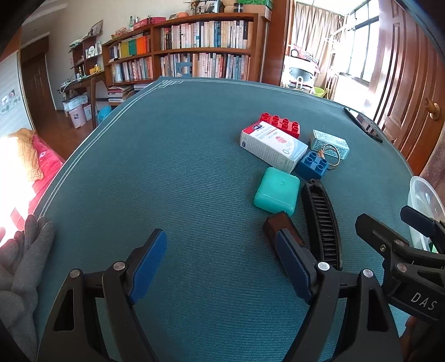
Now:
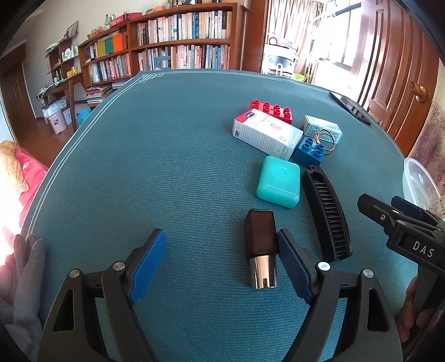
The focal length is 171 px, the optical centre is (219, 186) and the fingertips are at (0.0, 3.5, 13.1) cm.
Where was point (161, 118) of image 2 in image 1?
[175, 124]
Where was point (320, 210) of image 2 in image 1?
[314, 223]
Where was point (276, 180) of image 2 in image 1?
[273, 190]
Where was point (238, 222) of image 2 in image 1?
[233, 226]
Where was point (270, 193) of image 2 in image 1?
[266, 202]
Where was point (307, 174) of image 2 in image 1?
[306, 187]
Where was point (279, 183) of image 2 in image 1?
[276, 193]
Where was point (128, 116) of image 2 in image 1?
[144, 120]
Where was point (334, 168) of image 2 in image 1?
[336, 184]
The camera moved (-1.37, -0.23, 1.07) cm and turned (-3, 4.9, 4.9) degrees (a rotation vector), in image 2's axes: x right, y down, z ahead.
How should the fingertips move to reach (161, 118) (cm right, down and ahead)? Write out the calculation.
Same point in image 1: (175, 124)
Lens distortion: too large to triangulate
Estimated depth ≈ 23.1 cm
Right of the camera ≈ -8.7 cm
Down from the camera ≈ -10.1 cm
From the fingertips = (right, down, depth) - fingertips = (-8.7, -10.1, 23.1) - (0.0, 3.5, 13.1) = (-8.7, -13.6, 10.0) cm
Between the fingers? no
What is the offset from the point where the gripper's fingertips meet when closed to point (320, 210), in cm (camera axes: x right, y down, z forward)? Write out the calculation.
Same point in image 1: (314, 223)
Lens distortion: large, but it mostly cancels out here
Without the rotation = (314, 223) rotated by (3, -4.9, -4.9) degrees = (297, 205)
Parallax in x = 297 - 320 = -23 px
Pixels from centre = 297 - 219 = 78 px
Depth = (focal length * move right - pixels from centre * move ahead) / parallax = (171 * (-1.37) - 78 * 1.07) / (-23) = (-234.27 - 83.46) / (-23) = -317.73 / (-23) = 13.8 cm
Right of the camera ≈ 9.4 cm
Down from the camera ≈ 2.2 cm
From the fingertips = (right, down, depth) - fingertips = (9.4, 2.2, 13.8) - (0.0, 3.5, 13.1) = (9.4, -1.3, 0.7) cm
Between the fingers? no
